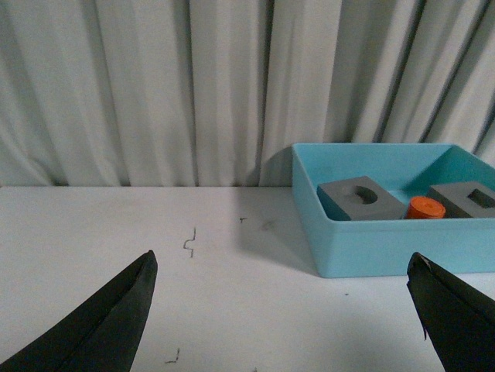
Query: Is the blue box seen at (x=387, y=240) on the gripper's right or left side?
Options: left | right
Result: right
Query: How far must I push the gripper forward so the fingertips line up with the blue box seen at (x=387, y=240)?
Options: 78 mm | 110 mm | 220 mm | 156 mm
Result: 220 mm
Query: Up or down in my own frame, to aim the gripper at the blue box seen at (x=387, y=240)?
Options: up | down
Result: down
